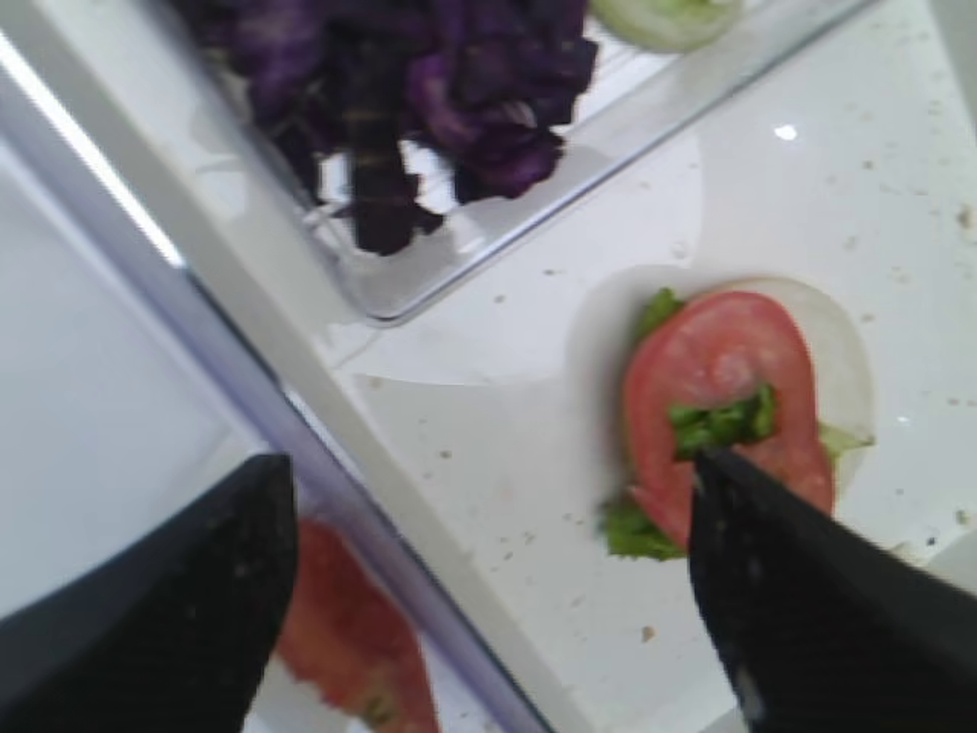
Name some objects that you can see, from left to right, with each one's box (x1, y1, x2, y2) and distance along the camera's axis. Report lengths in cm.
1. purple cabbage: [171, 0, 597, 255], 18.9 cm
2. red tomato slice: [278, 519, 440, 733], 18.8 cm
3. clear plastic tray: [307, 0, 875, 324], 22.7 cm
4. green lettuce piece: [601, 495, 685, 560], 24.3 cm
5. red tomato slice: [624, 292, 835, 547], 22.3 cm
6. green lettuce piece: [635, 289, 685, 342], 23.5 cm
7. green lettuce piece: [669, 385, 777, 461], 23.4 cm
8. round white bread slice: [711, 278, 875, 495], 25.2 cm
9. green lettuce piece: [818, 423, 875, 469], 25.0 cm

